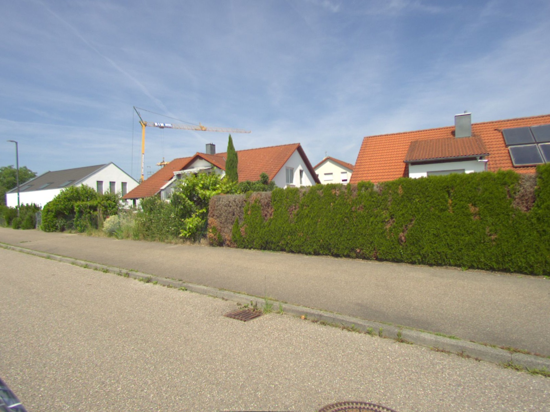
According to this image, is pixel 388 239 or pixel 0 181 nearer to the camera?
pixel 388 239

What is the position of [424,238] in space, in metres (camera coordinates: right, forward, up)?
(2.99, 7.05, -0.64)

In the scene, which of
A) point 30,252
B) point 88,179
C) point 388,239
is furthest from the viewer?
point 88,179

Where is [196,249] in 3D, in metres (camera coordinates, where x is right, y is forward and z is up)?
(-2.46, 10.56, -1.32)

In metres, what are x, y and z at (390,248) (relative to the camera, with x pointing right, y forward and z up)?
(2.48, 7.51, -0.89)

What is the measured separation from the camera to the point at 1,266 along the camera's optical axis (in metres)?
9.30

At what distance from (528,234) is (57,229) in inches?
866

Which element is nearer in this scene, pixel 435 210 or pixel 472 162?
pixel 435 210

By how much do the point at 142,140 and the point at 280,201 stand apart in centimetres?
5151

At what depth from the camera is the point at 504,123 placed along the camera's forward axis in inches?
820

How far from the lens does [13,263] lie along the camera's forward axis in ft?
32.4

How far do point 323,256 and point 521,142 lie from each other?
16068 millimetres

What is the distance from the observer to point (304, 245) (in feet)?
29.1

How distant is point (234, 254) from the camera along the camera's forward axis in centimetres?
931

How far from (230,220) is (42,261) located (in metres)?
5.80

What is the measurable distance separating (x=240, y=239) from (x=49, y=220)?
15400 mm

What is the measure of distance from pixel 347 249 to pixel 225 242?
4380mm

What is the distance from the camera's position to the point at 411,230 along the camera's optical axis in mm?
7217

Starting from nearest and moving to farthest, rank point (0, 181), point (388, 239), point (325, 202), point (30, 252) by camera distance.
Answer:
point (388, 239), point (325, 202), point (30, 252), point (0, 181)

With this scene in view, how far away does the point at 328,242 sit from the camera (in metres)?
8.36

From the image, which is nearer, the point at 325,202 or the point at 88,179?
the point at 325,202

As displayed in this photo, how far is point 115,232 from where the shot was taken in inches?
571

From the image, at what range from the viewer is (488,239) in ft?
21.0
